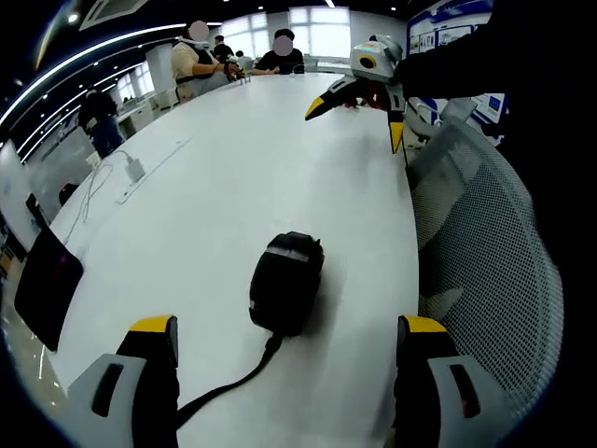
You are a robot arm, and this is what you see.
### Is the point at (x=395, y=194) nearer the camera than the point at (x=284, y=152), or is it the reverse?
point at (x=395, y=194)

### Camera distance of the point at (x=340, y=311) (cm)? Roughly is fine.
19

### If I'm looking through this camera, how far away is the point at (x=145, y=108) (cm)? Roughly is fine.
223

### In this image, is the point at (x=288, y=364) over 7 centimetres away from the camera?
Yep.

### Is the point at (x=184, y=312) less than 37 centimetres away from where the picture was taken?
Yep.

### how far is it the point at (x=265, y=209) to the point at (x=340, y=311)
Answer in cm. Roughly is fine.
18

